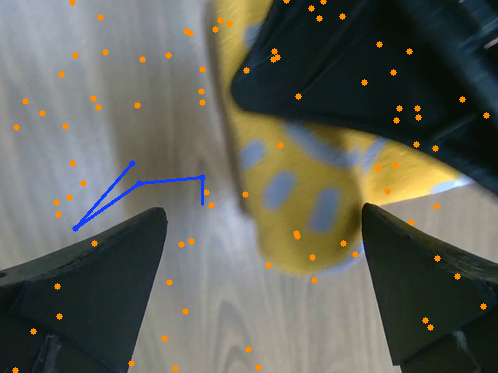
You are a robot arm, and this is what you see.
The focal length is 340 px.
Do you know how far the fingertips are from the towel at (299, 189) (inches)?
0.8
